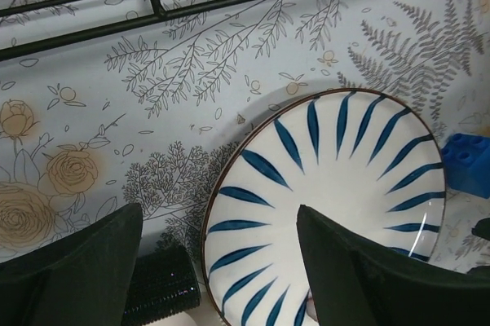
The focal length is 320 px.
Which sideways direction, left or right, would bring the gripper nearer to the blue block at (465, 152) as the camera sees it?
Right

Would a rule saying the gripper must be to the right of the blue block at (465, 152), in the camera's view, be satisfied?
No

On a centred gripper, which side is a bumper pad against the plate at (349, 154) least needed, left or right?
Left

